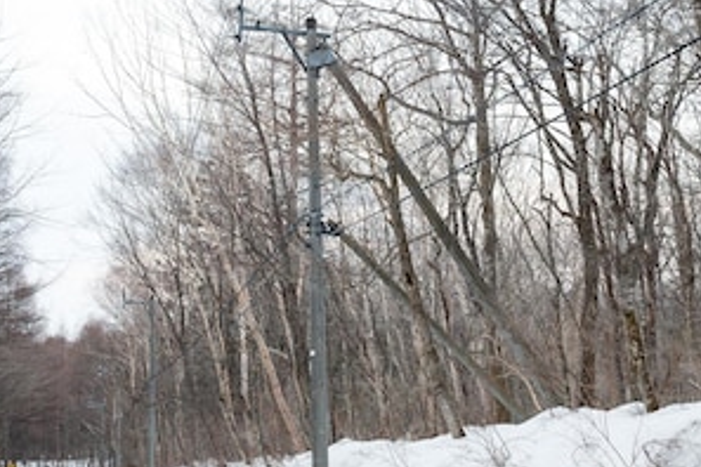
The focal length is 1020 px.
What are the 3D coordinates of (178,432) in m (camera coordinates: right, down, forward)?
(-7.46, 8.65, 43.09)

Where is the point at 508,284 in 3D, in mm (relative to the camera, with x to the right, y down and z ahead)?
(4874, 1612, 32306)

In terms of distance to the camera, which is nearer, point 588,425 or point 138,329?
point 588,425

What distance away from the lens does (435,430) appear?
67.6ft

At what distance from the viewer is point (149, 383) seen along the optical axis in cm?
3810

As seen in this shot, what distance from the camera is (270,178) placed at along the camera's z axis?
75.0 feet

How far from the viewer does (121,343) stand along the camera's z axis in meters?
52.6

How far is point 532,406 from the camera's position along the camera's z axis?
65.2 feet

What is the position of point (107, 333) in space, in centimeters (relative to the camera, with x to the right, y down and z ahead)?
(-1466, 604, 5994)

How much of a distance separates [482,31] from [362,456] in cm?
712

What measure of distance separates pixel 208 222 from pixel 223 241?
747mm

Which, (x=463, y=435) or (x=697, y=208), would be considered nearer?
(x=463, y=435)

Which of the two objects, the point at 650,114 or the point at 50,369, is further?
the point at 50,369

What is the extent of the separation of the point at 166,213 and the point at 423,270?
30.5 feet

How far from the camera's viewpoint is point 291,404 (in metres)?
29.3

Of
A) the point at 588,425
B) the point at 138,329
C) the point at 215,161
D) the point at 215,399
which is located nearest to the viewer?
the point at 588,425

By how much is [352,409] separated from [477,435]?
16852 millimetres

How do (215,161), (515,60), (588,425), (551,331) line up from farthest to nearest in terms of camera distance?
(215,161)
(551,331)
(515,60)
(588,425)

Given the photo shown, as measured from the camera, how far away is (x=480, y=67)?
1622 centimetres

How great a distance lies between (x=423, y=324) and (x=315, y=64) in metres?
4.72

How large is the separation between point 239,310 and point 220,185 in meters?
3.46

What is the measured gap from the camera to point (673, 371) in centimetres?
2072

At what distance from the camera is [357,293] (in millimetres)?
31417
